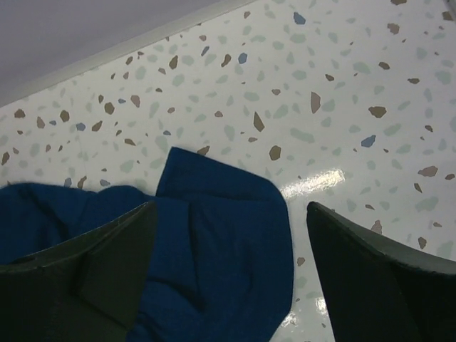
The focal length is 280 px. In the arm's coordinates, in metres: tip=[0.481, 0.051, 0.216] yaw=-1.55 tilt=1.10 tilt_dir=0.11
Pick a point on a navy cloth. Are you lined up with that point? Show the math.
Navy cloth: at (219, 284)
Where the gripper would land if it went straight down: (261, 223)
Error right in the picture ≈ -0.052 m
Error up in the picture ≈ -0.071 m
Picture right, in the arm's axes = (cos(yaw), sin(yaw)) = (cos(-1.55), sin(-1.55)) = (0.021, -1.000)
Picture up, in the arm's axes = (-sin(yaw), cos(yaw)) = (1.000, 0.021)
Move = error right * picture right + error up * picture up = -0.052 * (0.021, -1.000) + (-0.071) * (1.000, 0.021) = (-0.072, 0.051) m
New position = tip + move = (0.481, 0.051) + (-0.072, 0.051) = (0.409, 0.102) m
Distance to move = sqrt((-0.072)^2 + 0.051^2) = 0.088 m
Lined up (within 0.02 m)? 0.088 >= 0.02, so no
